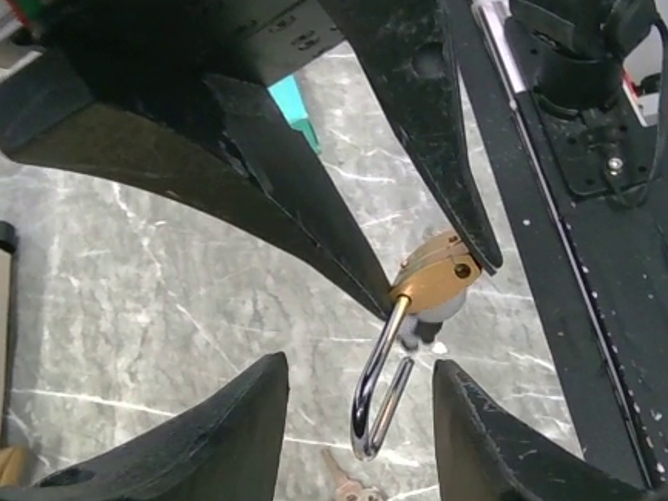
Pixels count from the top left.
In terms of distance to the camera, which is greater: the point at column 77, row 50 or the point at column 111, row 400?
point at column 111, row 400
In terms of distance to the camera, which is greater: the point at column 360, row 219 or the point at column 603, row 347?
point at column 360, row 219
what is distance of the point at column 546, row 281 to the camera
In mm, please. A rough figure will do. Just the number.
425
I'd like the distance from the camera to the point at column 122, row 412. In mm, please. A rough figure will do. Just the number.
447
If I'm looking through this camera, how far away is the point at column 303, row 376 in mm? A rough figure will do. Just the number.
427
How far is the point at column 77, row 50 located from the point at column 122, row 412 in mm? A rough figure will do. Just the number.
393
